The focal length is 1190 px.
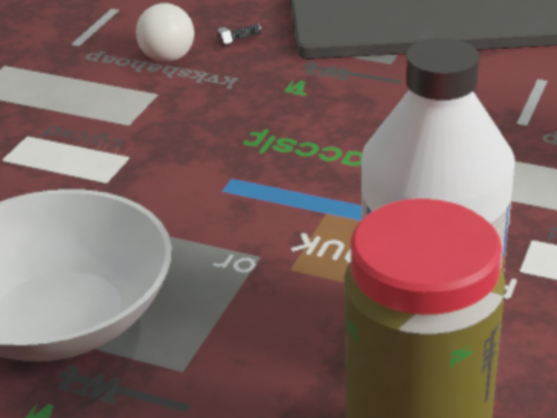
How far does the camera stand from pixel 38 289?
63.9 centimetres

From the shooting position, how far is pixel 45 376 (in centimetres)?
58.9

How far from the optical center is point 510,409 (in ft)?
1.827

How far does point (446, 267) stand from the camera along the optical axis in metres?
0.439

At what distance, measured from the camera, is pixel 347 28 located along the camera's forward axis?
33.50 inches

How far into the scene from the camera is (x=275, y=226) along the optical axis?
2.239 ft

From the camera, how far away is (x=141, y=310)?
0.578 metres
